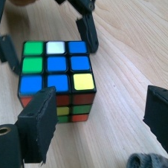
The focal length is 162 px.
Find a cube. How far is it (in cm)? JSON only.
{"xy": [57, 80], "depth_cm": 10.4}
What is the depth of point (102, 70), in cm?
20.4
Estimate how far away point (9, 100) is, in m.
0.17
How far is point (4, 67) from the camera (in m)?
0.19
